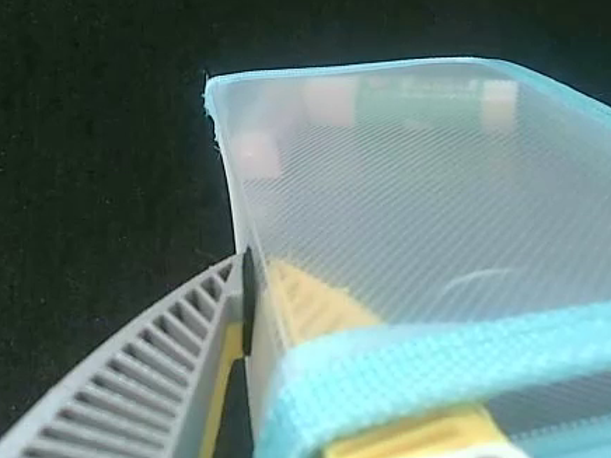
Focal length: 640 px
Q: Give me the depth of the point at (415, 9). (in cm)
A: About 33.1 cm.
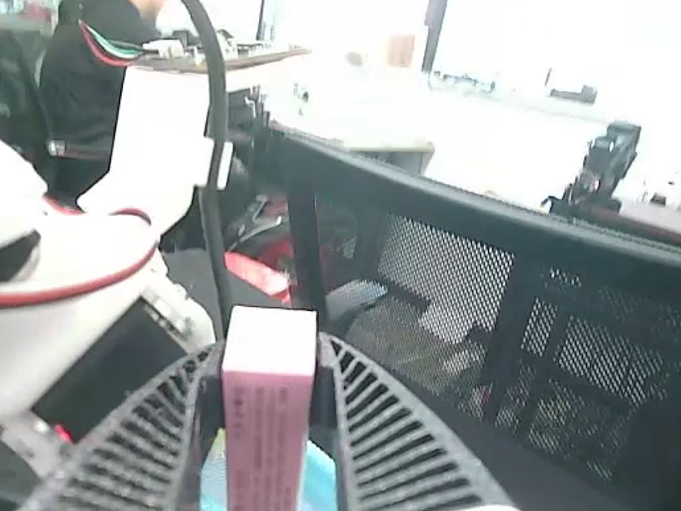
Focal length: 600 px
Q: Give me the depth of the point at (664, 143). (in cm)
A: About 168.2 cm.
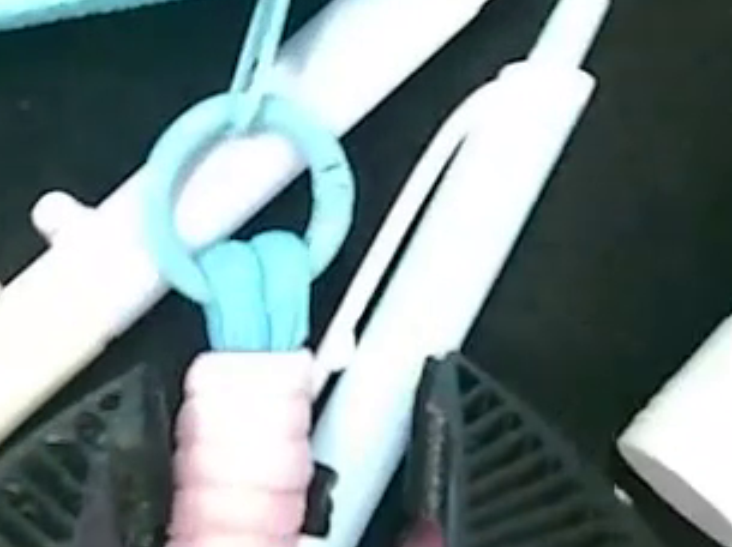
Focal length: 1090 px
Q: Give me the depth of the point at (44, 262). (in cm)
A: About 12.3 cm.
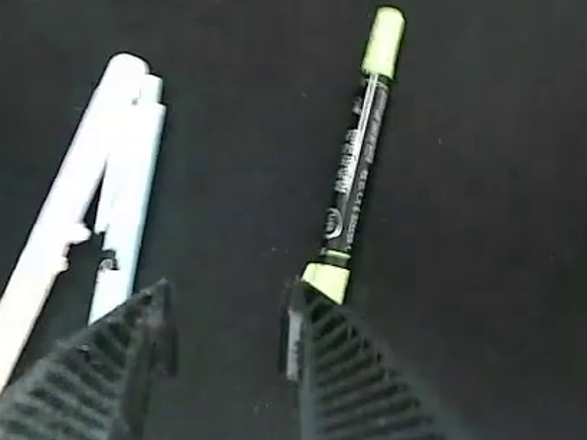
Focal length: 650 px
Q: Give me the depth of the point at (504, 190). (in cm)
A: About 26.6 cm.
